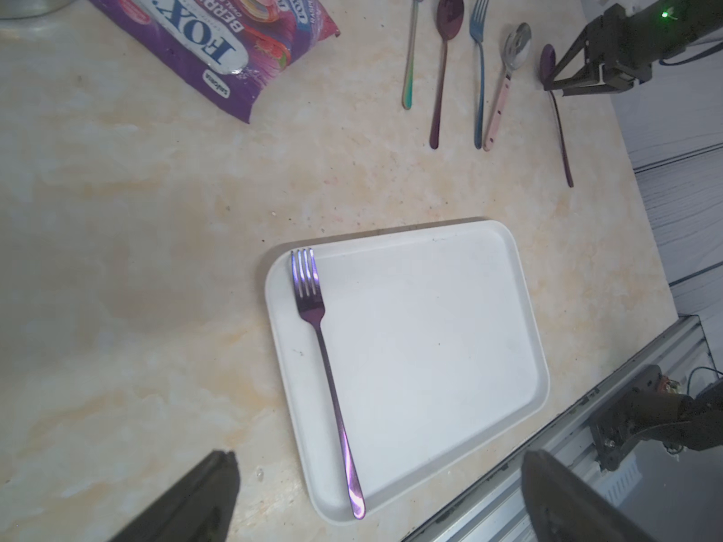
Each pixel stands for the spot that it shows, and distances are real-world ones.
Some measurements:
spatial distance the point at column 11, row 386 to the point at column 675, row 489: 79.0 cm
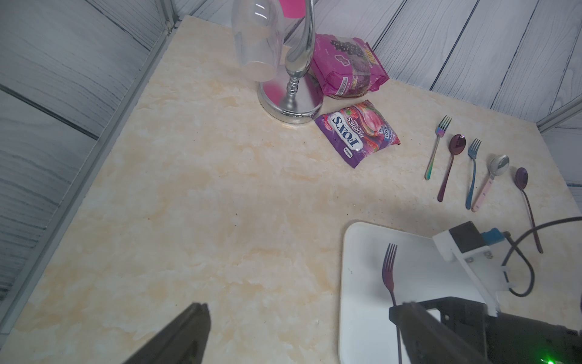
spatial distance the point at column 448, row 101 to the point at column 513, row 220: 33.4 cm
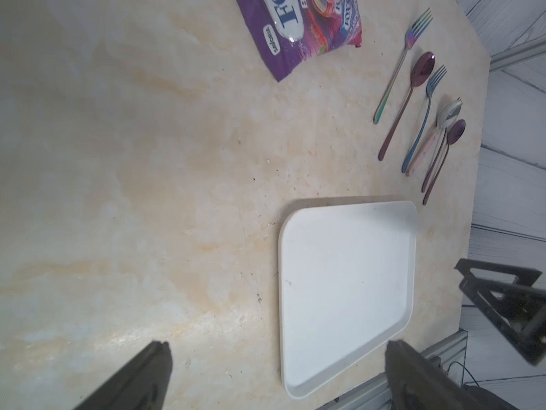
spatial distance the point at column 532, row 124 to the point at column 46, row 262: 104.1 cm
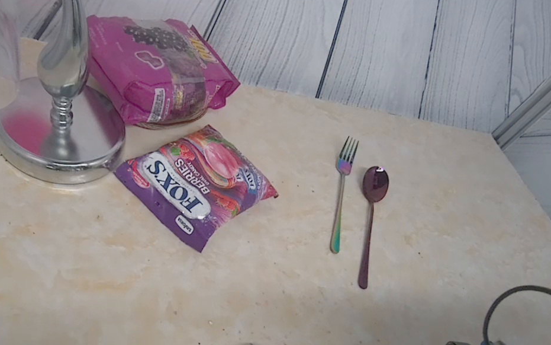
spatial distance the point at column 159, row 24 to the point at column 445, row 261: 47.3 cm
